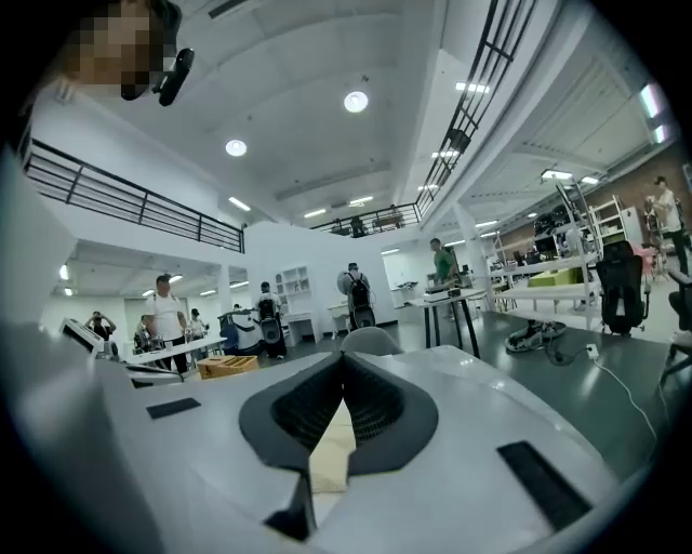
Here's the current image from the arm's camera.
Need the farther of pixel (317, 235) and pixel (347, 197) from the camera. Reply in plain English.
I'd go with pixel (347, 197).

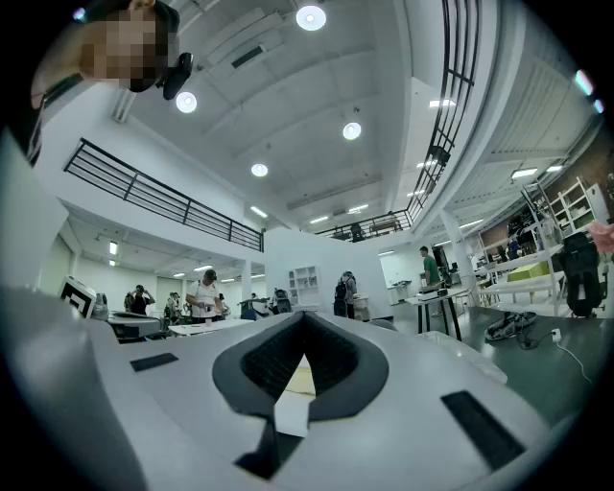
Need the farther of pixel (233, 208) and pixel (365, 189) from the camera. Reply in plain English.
I'd go with pixel (365, 189).

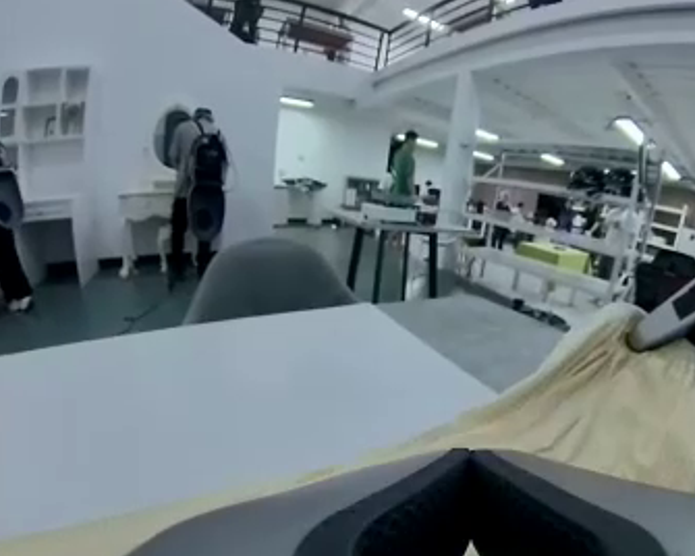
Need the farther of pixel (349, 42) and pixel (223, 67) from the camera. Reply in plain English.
I'd go with pixel (349, 42).

